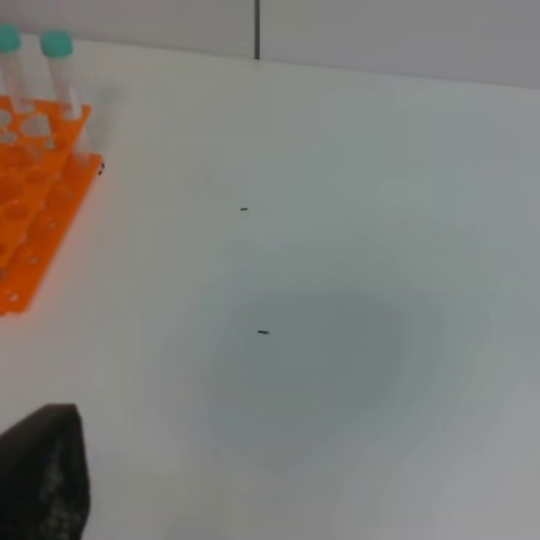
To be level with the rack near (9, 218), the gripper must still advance 13.5 in.
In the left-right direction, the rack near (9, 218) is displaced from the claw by 8.2 in left.
